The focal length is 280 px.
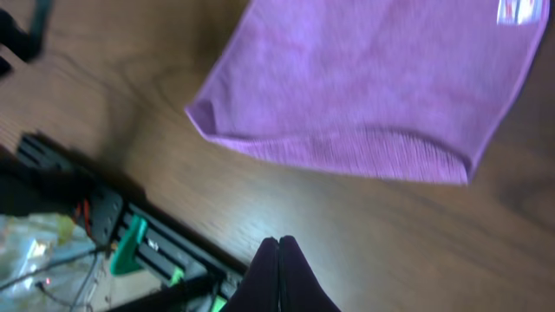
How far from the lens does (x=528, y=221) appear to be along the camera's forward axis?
0.229 meters

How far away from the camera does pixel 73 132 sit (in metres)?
0.475

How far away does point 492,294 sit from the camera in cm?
23.1

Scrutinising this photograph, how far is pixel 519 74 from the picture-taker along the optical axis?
0.811ft

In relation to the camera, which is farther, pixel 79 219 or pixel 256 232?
pixel 79 219

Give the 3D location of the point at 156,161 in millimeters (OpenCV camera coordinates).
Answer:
(-166, 10, 393)

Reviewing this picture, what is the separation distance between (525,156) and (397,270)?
147 mm

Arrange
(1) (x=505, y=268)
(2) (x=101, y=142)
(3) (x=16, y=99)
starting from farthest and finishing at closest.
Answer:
(3) (x=16, y=99)
(2) (x=101, y=142)
(1) (x=505, y=268)

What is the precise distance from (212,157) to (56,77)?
0.392 metres

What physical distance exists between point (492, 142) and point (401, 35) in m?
0.136

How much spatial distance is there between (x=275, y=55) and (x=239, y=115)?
87 mm

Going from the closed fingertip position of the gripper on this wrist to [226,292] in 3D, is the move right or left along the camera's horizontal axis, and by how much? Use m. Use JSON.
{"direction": "left", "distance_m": 0.052}

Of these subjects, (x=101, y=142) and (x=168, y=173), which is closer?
(x=168, y=173)

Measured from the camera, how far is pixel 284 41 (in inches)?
13.57

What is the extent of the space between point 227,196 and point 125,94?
0.821 feet

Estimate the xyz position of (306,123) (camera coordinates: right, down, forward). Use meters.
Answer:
(0.035, -0.035, 0.317)

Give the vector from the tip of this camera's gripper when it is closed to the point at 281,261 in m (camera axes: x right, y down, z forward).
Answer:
(0.002, -0.007, -0.020)

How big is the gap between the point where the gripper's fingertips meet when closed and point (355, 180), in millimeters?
210

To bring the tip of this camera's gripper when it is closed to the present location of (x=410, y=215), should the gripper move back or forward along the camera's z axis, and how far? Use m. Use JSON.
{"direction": "forward", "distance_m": 0.168}

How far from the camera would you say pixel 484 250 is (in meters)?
0.237

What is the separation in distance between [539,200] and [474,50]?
0.470 feet

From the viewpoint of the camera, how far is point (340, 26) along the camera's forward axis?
0.319 meters

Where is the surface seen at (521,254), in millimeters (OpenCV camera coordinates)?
(201, 81, 227)

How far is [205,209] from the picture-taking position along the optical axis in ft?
1.149

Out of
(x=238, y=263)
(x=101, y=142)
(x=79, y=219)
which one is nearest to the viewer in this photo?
(x=238, y=263)

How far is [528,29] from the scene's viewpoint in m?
0.250

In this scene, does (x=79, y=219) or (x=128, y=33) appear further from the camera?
(x=128, y=33)
